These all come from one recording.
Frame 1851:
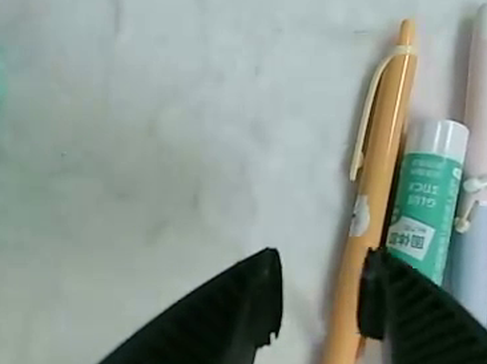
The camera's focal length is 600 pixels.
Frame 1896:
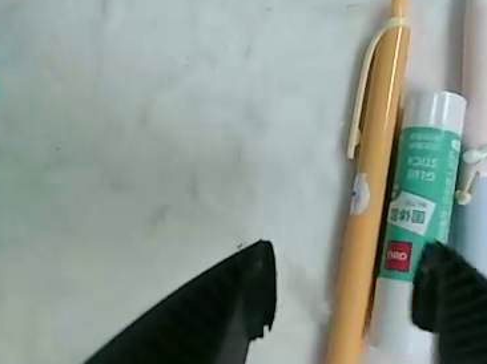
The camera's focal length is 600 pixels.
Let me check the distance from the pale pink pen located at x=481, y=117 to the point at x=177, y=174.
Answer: I get 0.114 m.
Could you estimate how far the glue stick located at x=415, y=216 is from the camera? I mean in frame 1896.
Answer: Somewhere near 0.205 m.
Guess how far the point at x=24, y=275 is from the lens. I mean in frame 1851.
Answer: I'd say 0.219 m.
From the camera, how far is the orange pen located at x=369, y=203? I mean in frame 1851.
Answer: Roughly 0.216 m from the viewpoint.
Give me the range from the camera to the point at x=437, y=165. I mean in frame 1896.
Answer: Depth: 0.207 m.
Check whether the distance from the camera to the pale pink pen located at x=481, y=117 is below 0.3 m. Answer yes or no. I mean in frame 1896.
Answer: yes
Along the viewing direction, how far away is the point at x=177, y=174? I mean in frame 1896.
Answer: I'd say 0.220 m.
